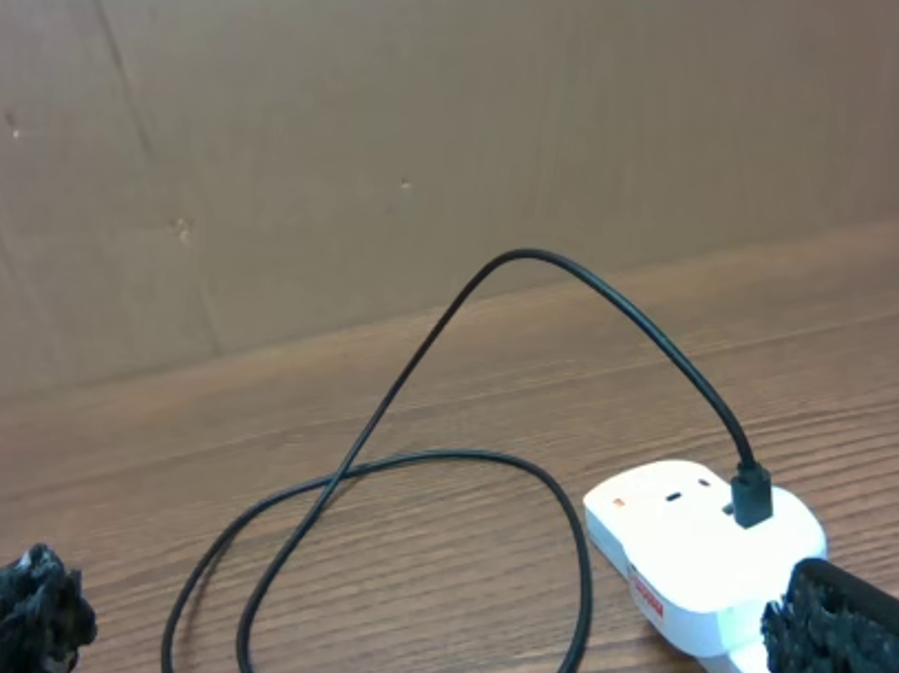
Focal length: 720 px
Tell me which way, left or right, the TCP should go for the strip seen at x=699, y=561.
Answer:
Right
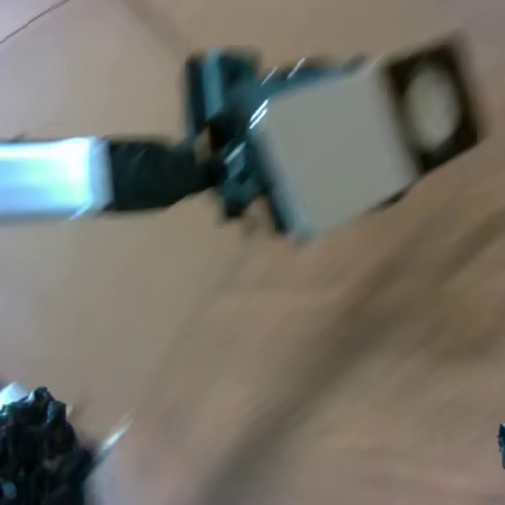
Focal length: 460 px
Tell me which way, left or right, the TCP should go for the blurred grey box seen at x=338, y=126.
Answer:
Right
